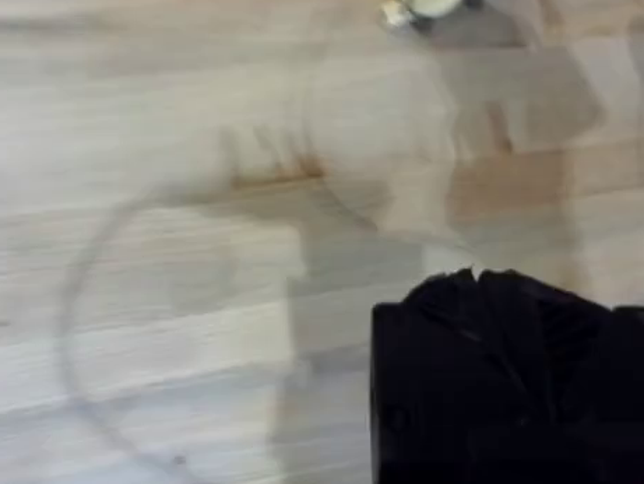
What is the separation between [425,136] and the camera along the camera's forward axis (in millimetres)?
418

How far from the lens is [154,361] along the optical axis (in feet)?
1.308

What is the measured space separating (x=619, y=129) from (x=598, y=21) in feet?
0.316

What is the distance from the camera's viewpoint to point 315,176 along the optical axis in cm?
40.9

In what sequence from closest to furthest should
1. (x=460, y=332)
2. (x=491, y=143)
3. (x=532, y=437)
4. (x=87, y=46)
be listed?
(x=532, y=437), (x=460, y=332), (x=87, y=46), (x=491, y=143)

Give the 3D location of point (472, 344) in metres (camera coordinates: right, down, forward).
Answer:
(0.045, 0.031, 0.148)

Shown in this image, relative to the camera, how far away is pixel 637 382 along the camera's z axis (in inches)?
5.13

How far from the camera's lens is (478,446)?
105mm

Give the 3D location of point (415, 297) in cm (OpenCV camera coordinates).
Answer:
(3.2, 1.9, 17.0)

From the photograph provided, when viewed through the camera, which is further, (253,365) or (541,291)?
(253,365)

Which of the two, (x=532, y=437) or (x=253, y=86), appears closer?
(x=532, y=437)

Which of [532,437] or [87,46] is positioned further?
[87,46]

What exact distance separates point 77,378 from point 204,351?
0.304 ft

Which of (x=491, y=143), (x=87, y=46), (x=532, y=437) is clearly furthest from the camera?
(x=491, y=143)

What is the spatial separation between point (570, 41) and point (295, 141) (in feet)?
0.847

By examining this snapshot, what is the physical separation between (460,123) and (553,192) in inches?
4.11

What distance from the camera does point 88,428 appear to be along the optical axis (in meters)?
0.395

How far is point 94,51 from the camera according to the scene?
38.6cm

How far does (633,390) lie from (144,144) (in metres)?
0.359

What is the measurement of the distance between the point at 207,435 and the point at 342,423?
0.107m

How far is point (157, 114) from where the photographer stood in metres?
0.393

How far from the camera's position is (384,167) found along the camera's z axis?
16.35 inches

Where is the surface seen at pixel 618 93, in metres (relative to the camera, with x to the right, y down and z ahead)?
(0.266, -0.134, 0.438)
